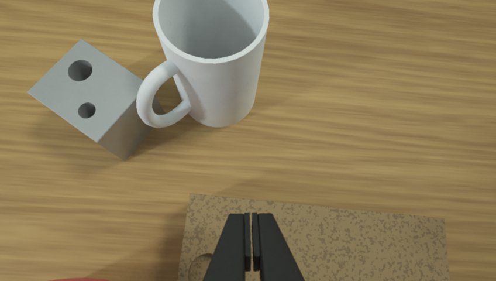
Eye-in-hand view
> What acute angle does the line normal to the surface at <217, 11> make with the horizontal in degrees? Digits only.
0
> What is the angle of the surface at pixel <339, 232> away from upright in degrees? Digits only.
90
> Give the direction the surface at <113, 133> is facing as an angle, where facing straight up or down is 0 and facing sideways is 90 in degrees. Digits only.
90
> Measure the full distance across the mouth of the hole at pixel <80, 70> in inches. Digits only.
0.7
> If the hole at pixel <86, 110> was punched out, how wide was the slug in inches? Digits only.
0.5
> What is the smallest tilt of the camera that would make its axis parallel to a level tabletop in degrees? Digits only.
73
